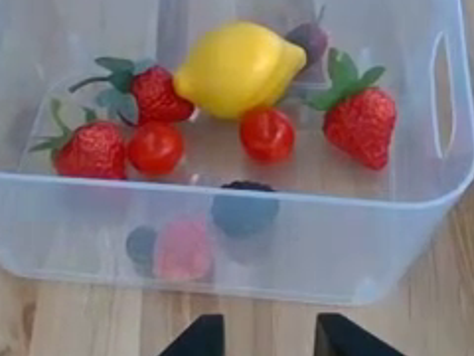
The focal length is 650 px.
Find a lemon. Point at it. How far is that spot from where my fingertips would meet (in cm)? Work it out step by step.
Where the fingertips would meet: at (280, 342), depth ~ 10.9 cm
Lemon: at (237, 68), depth ~ 27.6 cm
Ahead = object depth - fingertip depth = 27.6 - 10.9 = 16.7 cm
Right of the fingertips ~ -0.2 cm
Down from the fingertips ~ -8.9 cm
Straight-line distance = sqrt(ahead**2 + right**2 + down**2) = sqrt(16.7**2 + (-0.2)**2 + (-8.9)**2) = 18.9 cm
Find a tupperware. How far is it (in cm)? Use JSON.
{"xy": [188, 151], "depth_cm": 30.8}
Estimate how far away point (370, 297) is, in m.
0.260
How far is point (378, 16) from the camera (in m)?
0.317
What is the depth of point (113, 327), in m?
0.261
